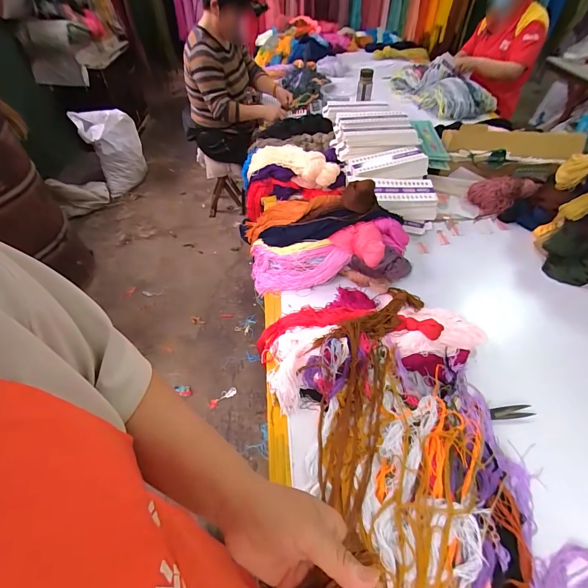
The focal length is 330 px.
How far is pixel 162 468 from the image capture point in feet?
1.00

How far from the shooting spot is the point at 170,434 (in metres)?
0.31

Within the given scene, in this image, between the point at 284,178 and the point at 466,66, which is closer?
the point at 284,178

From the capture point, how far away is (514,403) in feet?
2.27

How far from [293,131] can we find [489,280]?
93.0 centimetres

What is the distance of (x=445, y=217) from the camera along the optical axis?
1.16 meters

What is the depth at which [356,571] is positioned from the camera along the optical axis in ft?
0.78

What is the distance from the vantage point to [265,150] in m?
1.30

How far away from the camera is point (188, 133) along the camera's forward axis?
1.85m

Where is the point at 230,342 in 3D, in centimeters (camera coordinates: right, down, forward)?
(-30.6, 23.6, 157.9)

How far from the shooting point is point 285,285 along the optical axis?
2.937 feet

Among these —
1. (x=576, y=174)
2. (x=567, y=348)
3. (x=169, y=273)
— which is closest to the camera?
(x=567, y=348)

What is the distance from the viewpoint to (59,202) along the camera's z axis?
7.082ft

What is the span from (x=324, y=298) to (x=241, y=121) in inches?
50.28

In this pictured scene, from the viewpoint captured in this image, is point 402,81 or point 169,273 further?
point 402,81

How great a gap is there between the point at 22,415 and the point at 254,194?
1.15 metres

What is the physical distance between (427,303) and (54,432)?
2.843 ft

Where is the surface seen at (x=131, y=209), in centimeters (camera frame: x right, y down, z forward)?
(-111.5, -57.8, 225.2)

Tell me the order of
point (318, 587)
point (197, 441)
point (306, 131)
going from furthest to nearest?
point (306, 131), point (197, 441), point (318, 587)

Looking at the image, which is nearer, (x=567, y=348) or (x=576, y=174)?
(x=567, y=348)

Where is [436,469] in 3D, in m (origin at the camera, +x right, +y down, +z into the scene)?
(0.245, 0.301, 0.562)

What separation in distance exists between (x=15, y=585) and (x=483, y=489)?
0.63 metres

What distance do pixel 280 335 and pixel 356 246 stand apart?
0.29m
